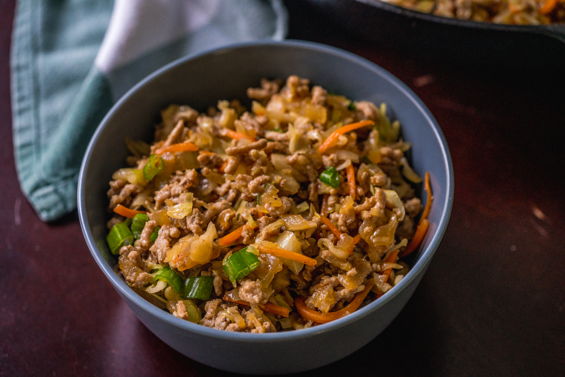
In this image, the depth of the shredded carrot strip at (333,314) is roughly 12 in.
Straight-line distance, pixel (560,173) to the bowl rim at (292,333): 8 in.
From where the picture was taken, the bowl rim at (292,333) is about 11 in away.
Along the camera's viewing axis, the sliced green onion at (240,264) is 12 in out.
The distance of pixel (461,29) from the sliced green onion at (240,264) is about 6 in.
The range from the camera to pixel (81,317) is 14 in.
Pixel (461,29) lies at roughly 14 in from the camera.
Relative to the camera, pixel (105,196) sits at a depth of 14 in.
